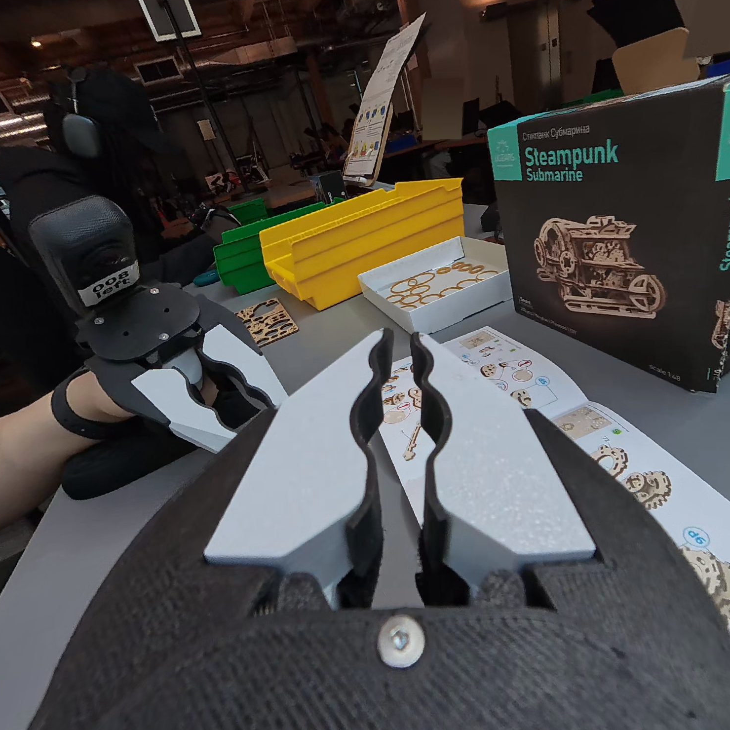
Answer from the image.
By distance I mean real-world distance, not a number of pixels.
Q: Estimate the distance that separates the spot at pixel (263, 301) and the spot at pixel (602, 356). Write numbers in words.
A: Five hundred eighty millimetres
Q: How far is the spot at pixel (539, 672) from where the picture was taken? Write numbers in words.
A: Forty-five millimetres
Q: At what distance from the camera does the spot at pixel (602, 356) appear? Write numbers in words.
A: Two hundred ninety-five millimetres
Q: Does the spot at pixel (693, 575) appear closer to the camera than the spot at pixel (238, 247) in this picture?
A: Yes
Q: Quick one: depth of the spot at pixel (360, 174)? Write numbers in words.
A: One thousand two hundred fifty-four millimetres
Q: Is the spot at pixel (172, 718) out past 36 millimetres from the camera?
A: Yes
Q: At what distance from the camera does the spot at pixel (263, 301) appear? Write numbers in words.
A: Seven hundred thirty-four millimetres
